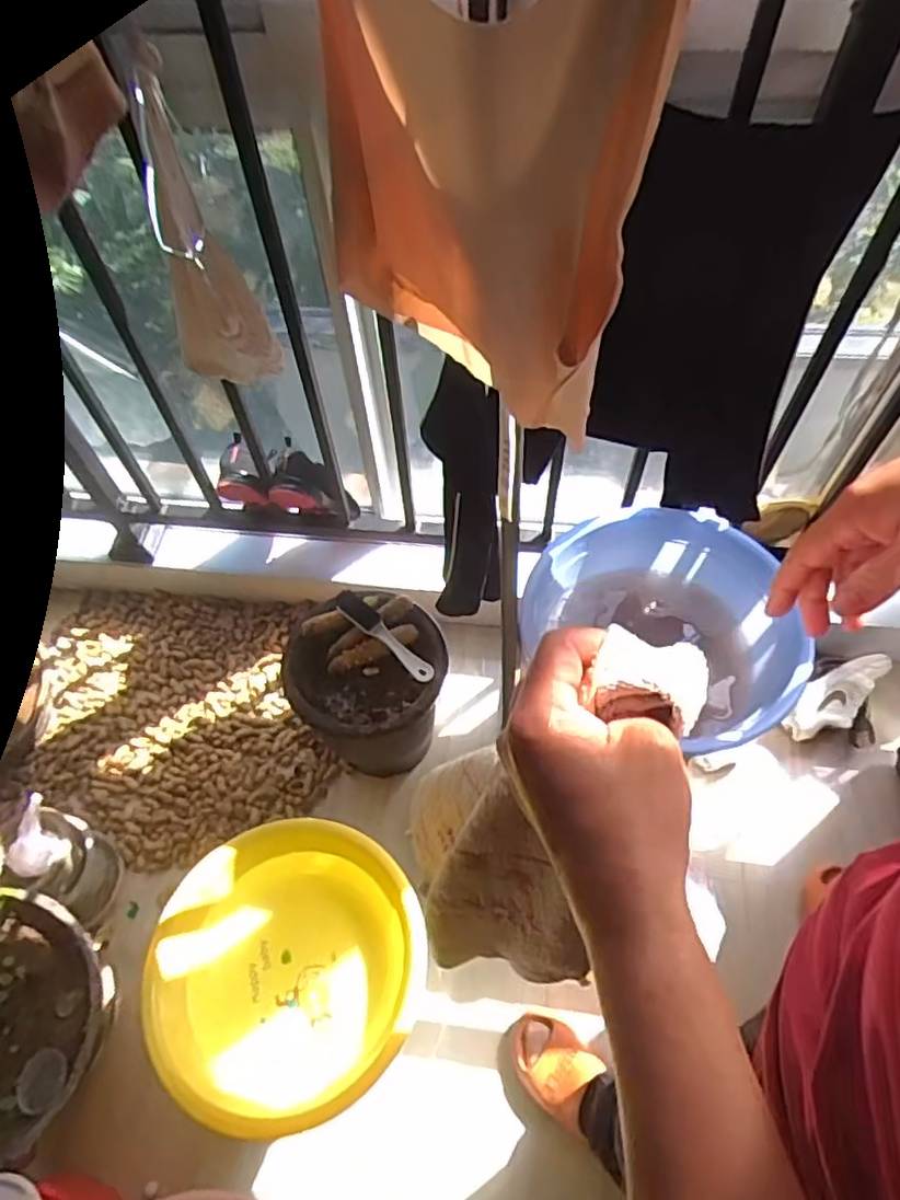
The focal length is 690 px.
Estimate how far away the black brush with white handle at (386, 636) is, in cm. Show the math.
Edge pixels: (340, 597), (431, 680)
Actual size ≈ 19.6 cm
Size in the image = √((431 − 340)² + (680 − 597)²) = 123 px
Depth = focal length × actual size ÷ size in the image = 690 × 19.6 ÷ 123 = 110.0 cm
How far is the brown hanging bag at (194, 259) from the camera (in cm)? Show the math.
Edge pixels: (133, 41), (275, 375)
Actual size ≈ 43.7 cm
Size in the image = √((275 − 133)² + (375 − 41)²) = 363 px
Depth = focal length × actual size ÷ size in the image = 690 × 43.7 ÷ 363 = 83.1 cm
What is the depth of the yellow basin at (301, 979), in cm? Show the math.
Edge pixels: (283, 821), (283, 1138)
Actual size ≈ 41.9 cm
Size in the image = 1138 − 821 = 317 px
Depth = focal length × actual size ÷ size in the image = 690 × 41.9 ÷ 317 = 91.2 cm
